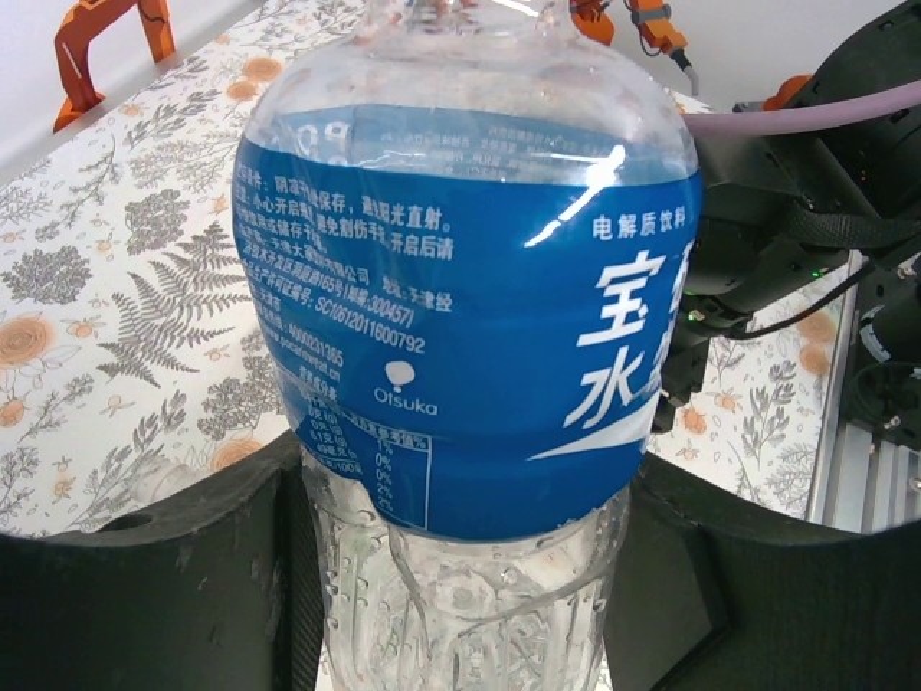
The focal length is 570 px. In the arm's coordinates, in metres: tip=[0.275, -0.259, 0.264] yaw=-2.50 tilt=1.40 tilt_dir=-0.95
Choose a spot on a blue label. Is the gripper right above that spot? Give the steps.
Blue label: at (461, 287)
Where the gripper would land: (459, 417)
Error right in the picture ≈ -0.009 m
Error up in the picture ≈ -0.026 m (measured in the arm's xy plane; from this camera angle, the point appears above the landing spot)
Picture right, in the arm's axes = (cos(yaw), sin(yaw)) = (cos(-2.50), sin(-2.50)) = (-0.801, -0.598)
Picture up, in the arm's axes = (-sin(yaw), cos(yaw)) = (0.598, -0.801)
Move = error right * picture right + error up * picture up = -0.009 * (-0.801, -0.598) + (-0.026) * (0.598, -0.801) = (-0.008, 0.026) m
Target = tip + move = (0.275, -0.259) + (-0.008, 0.026) = (0.267, -0.233) m
Distance to move = sqrt((-0.008)^2 + 0.026^2) = 0.027 m
Lined up (within 0.02 m)? 0.027 >= 0.02, so no
